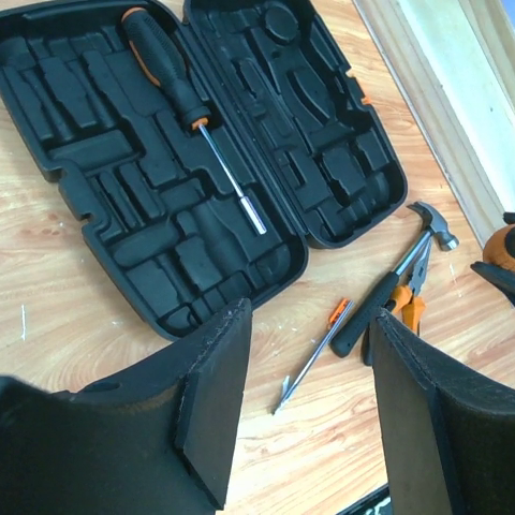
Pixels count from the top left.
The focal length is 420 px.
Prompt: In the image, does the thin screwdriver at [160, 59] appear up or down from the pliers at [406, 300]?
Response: up

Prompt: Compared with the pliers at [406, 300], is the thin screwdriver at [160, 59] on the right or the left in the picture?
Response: left

